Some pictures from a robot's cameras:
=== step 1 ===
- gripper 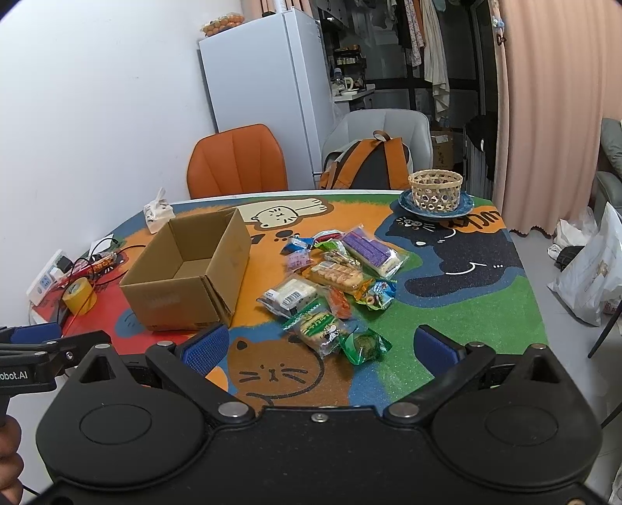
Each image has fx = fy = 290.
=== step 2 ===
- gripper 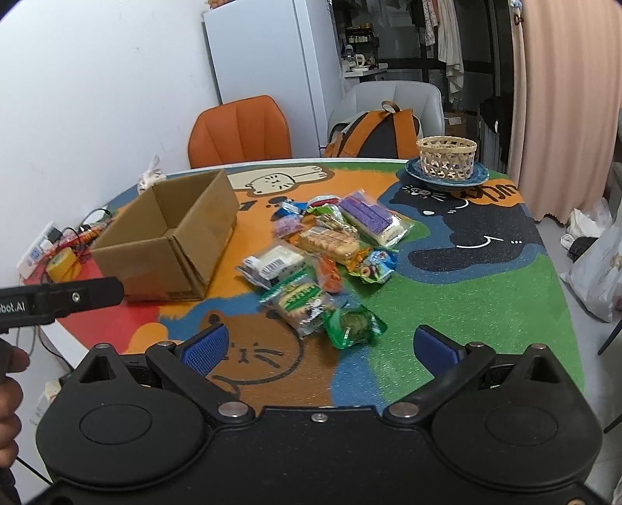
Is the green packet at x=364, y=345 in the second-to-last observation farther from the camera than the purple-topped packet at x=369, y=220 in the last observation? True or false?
False
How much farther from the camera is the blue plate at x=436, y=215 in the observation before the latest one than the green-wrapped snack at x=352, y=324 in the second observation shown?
0.273m
